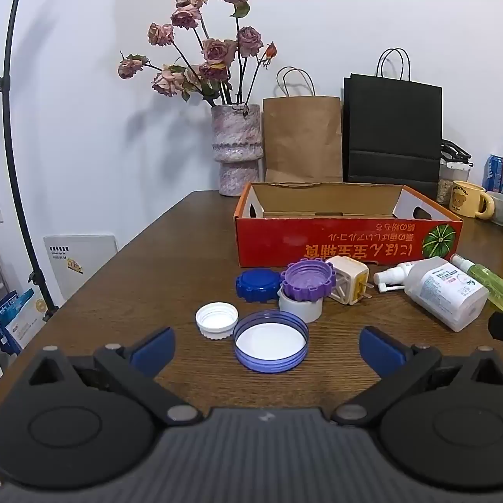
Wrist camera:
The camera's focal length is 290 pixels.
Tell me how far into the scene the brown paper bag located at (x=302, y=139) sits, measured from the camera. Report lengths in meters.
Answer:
roughly 0.723 meters
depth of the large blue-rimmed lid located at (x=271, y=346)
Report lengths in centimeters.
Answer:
roughly 25.6 centimeters
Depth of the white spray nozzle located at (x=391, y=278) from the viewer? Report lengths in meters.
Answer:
roughly 0.332 meters
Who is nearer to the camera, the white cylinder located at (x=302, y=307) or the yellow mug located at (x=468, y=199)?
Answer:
the white cylinder
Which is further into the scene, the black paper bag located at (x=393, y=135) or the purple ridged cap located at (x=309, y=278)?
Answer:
the black paper bag
